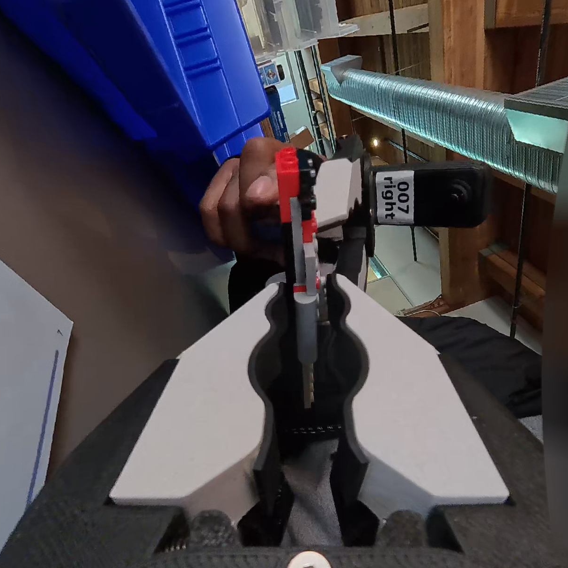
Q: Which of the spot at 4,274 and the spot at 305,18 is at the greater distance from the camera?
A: The spot at 305,18 lies farther out.
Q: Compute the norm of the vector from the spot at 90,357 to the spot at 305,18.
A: They're about 68.8 in apart.
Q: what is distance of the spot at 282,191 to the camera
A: I'd estimate 4.7 in.
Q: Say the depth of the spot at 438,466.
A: Roughly 2.5 in from the viewpoint.
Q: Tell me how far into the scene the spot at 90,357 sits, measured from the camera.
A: The spot at 90,357 sits about 5.5 in away.
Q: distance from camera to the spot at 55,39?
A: Close to 7.2 in.
